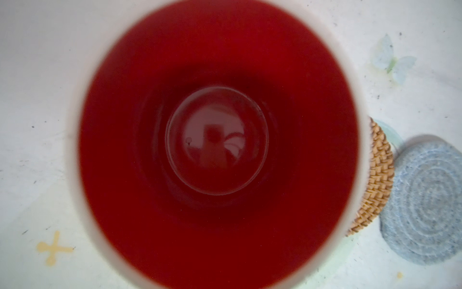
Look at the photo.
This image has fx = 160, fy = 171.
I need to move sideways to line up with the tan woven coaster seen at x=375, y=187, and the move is 13.4 centimeters right.
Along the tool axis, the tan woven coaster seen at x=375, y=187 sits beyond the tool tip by 4.7 centimeters.
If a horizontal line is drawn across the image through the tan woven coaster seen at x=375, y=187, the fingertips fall below it.
